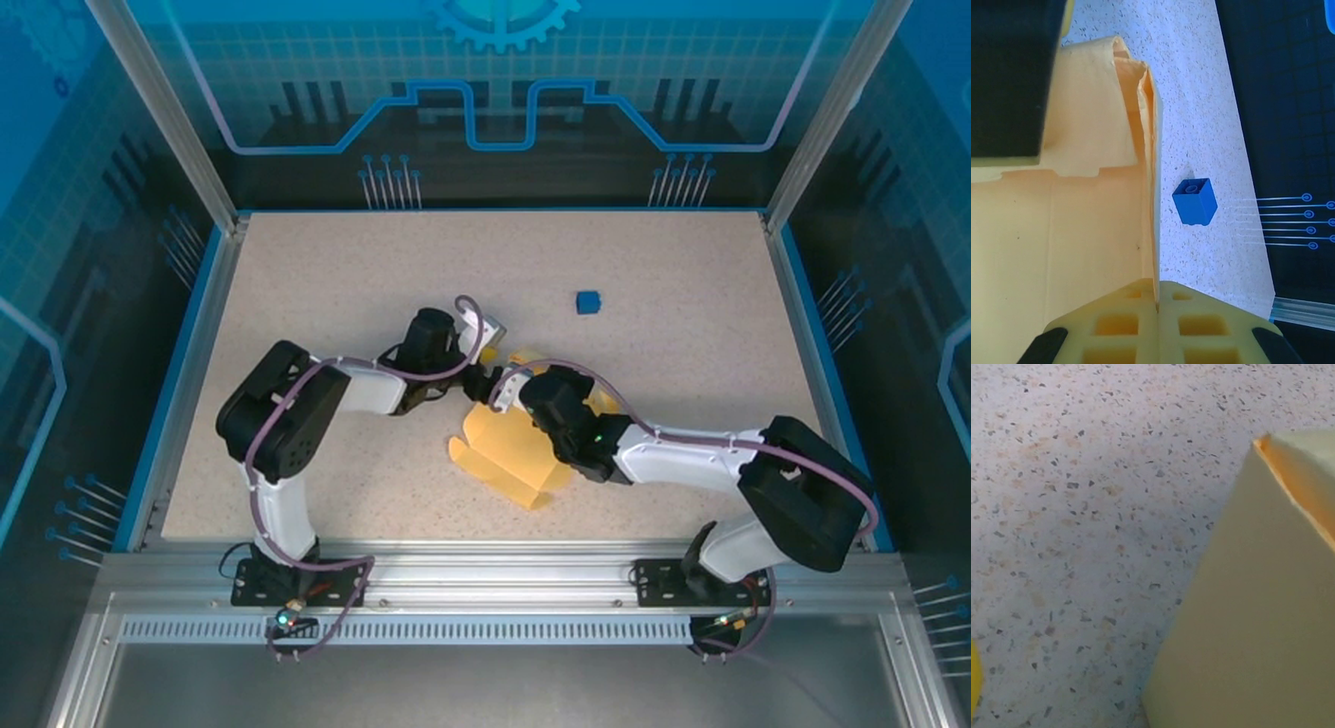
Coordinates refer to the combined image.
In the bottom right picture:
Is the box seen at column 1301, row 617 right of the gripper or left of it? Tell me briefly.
Relative to the gripper, the box seen at column 1301, row 617 is on the right.
